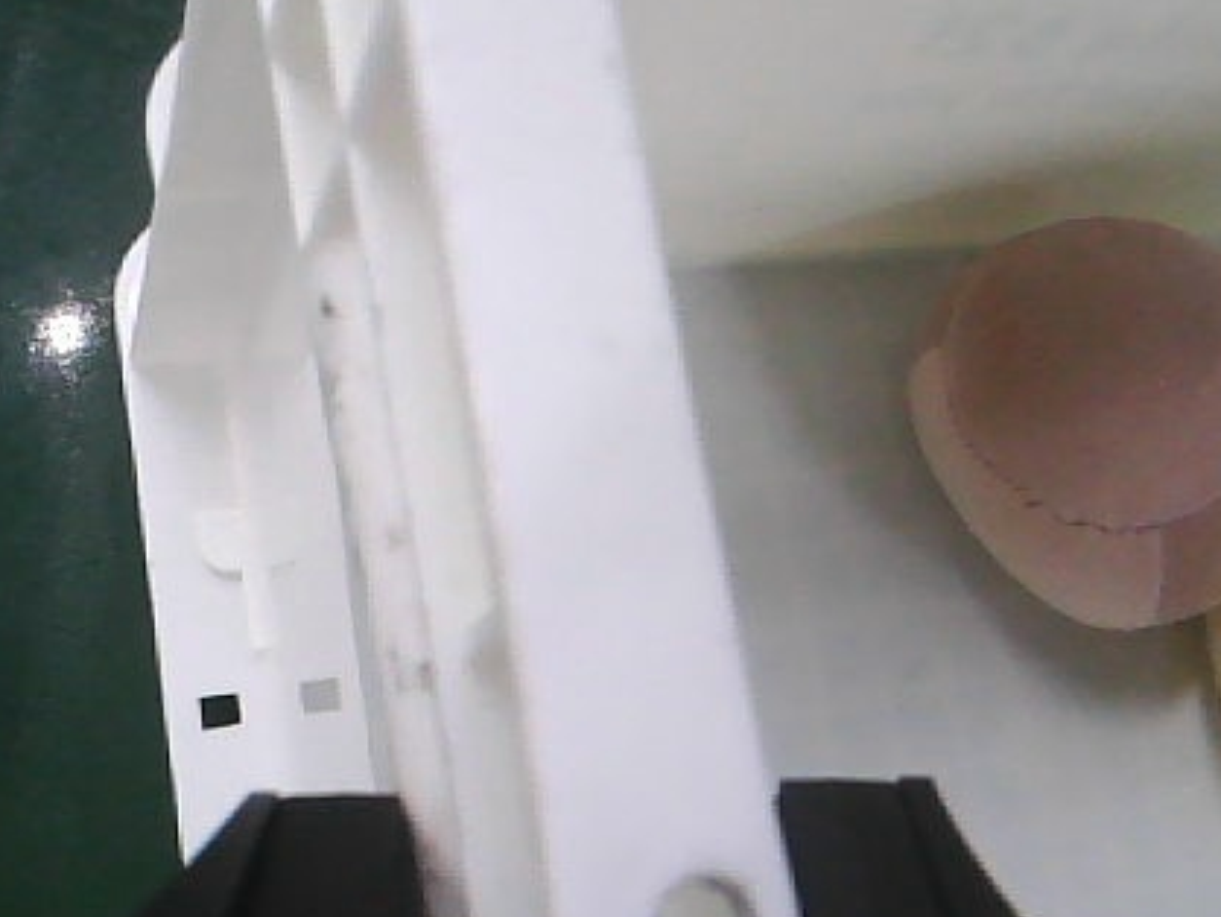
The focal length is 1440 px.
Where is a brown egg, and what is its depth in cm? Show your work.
Location: (1105, 419)
Edges: (1024, 586), (1196, 241)
Apparent size = √((1196 − 1024)² + (586 − 241)²) = 385 px
Real size ≈ 8.3 cm
Depth = focal length × real size ÷ apparent size = 1440 × 8.3 ÷ 385 = 31.0 cm
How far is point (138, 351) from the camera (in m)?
0.29
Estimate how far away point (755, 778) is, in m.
0.08
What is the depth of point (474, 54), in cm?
9.0
